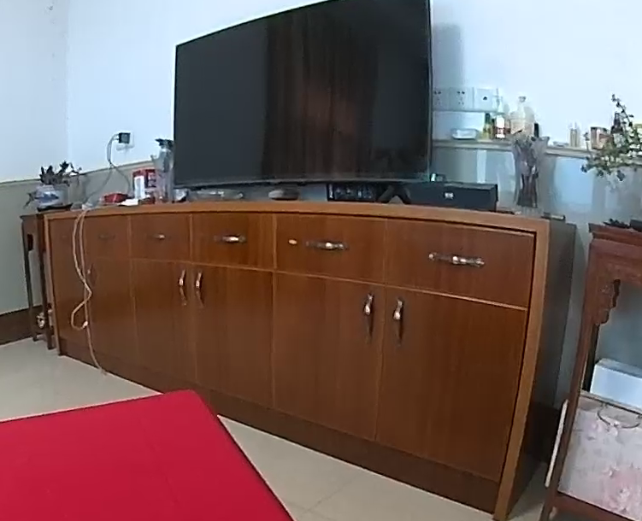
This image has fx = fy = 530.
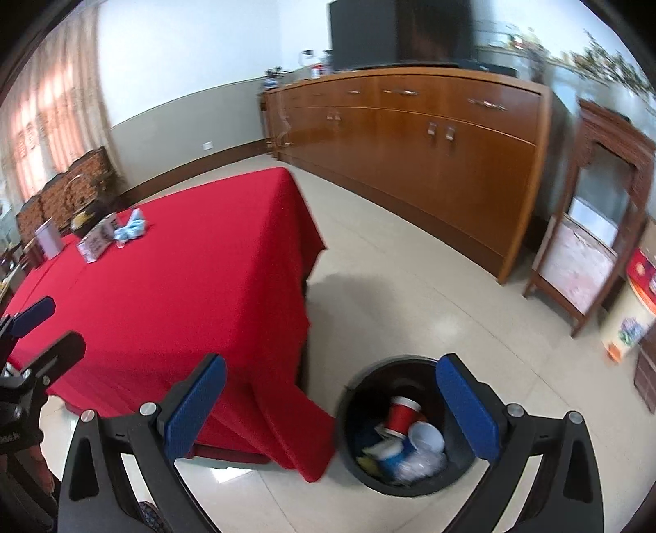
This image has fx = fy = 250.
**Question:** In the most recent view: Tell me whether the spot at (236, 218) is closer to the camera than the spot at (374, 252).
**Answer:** yes

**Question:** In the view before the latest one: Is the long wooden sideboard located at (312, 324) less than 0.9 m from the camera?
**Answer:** no

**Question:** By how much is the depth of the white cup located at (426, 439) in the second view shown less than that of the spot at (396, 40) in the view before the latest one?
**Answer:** 1.18 m

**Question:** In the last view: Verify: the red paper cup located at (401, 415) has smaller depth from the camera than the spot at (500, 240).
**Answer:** yes

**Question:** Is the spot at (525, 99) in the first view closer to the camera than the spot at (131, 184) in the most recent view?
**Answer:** yes

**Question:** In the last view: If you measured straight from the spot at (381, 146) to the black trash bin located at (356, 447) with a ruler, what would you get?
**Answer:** 1.23 m

